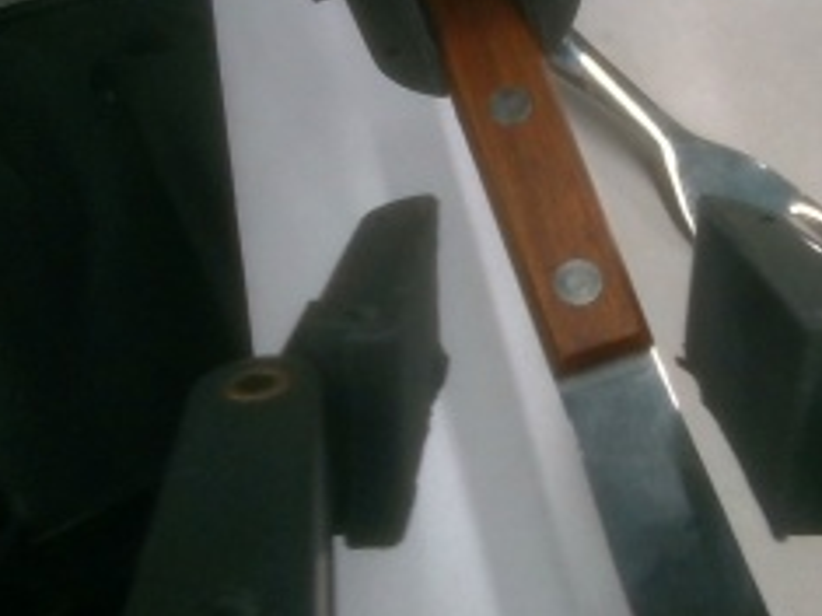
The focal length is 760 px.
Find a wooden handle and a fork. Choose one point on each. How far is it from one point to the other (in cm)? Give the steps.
Wooden handle: pixel (547, 211), depth: about 9.8 cm
Fork: pixel (704, 169), depth: about 15.8 cm
Offset across the image: about 3.7 cm
Depth offset = 15.8 - 9.8 = 6.0 cm
Straight-line distance = sqrt(offset across the image^2 + depth offset^2) = sqrt(3.7^2 + 6.0^2) = 7.0 cm
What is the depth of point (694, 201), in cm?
15.6
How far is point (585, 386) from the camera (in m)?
0.091
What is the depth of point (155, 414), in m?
0.171
